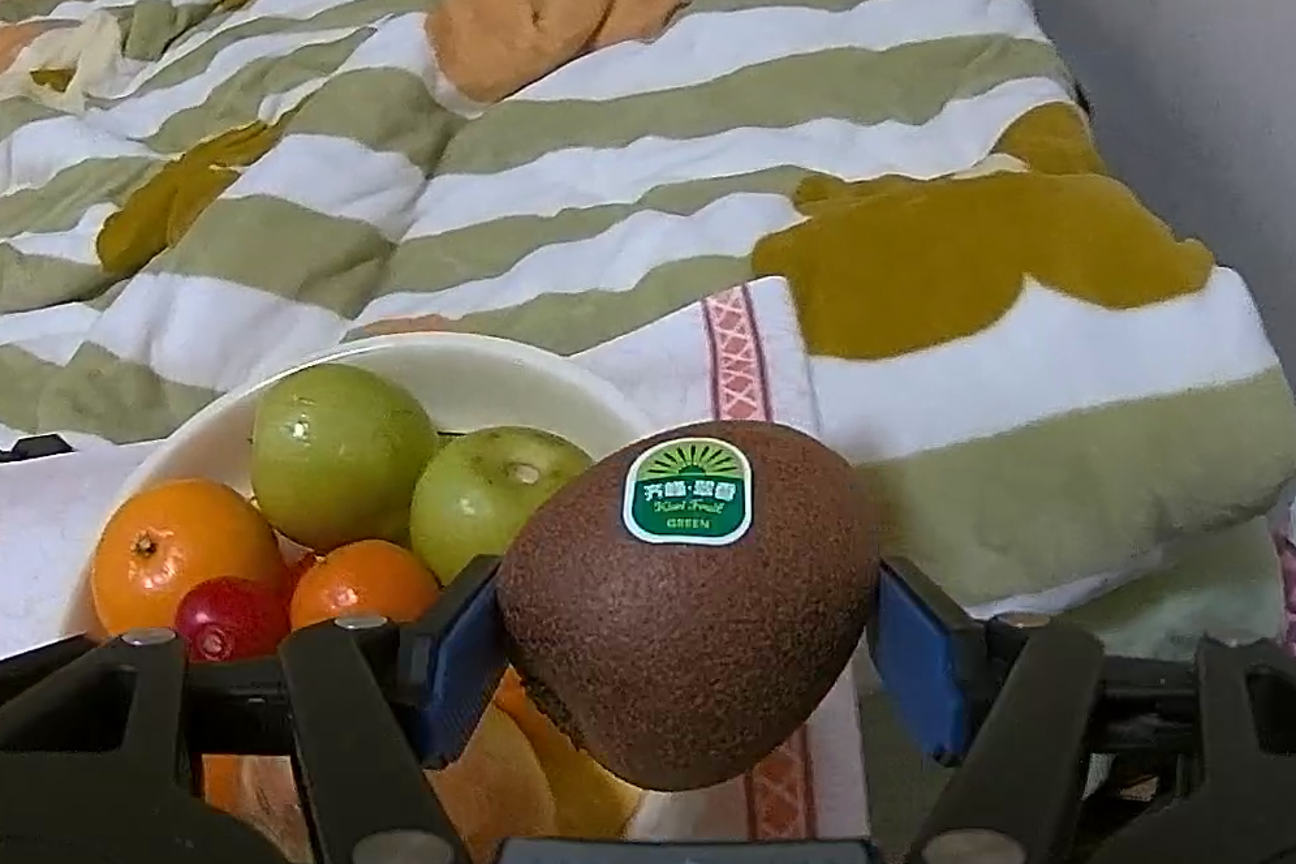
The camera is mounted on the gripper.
Determine the vector, in centimetres, from the camera's origin to the kiwi, with components along x right, y down, z forward.
Answer: (-0.1, 3.4, 11.7)
Relative to the camera, what is the 3D location of the glossy sticker? Give three values in centimetres along the axes x right, y down, z forward.
Answer: (0.1, 2.0, 12.8)
